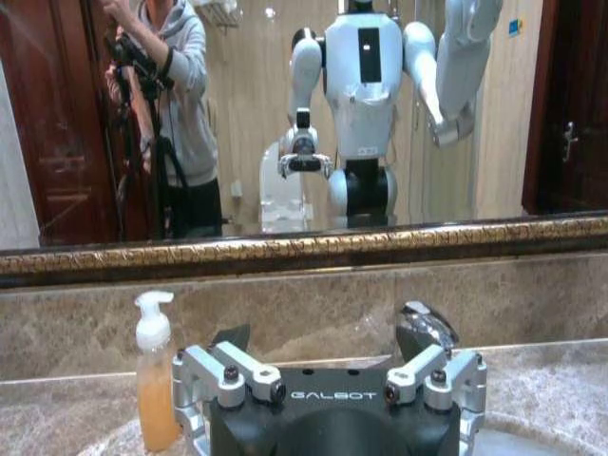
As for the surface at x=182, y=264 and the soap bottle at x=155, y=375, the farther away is the surface at x=182, y=264.
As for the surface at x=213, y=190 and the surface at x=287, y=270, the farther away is the surface at x=213, y=190.
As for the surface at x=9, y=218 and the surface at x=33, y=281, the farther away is the surface at x=9, y=218.
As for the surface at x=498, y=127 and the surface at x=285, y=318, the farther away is the surface at x=498, y=127.
